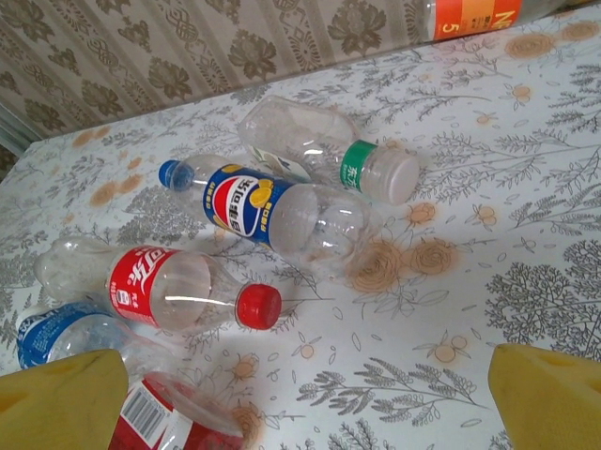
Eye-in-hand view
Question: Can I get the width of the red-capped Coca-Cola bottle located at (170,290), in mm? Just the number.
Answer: 57

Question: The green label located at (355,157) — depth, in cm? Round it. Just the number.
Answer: 27

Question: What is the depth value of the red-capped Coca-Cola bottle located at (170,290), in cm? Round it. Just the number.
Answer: 26

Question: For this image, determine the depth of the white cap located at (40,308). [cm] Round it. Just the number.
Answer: 31

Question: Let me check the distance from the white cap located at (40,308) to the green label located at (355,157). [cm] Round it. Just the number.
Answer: 29

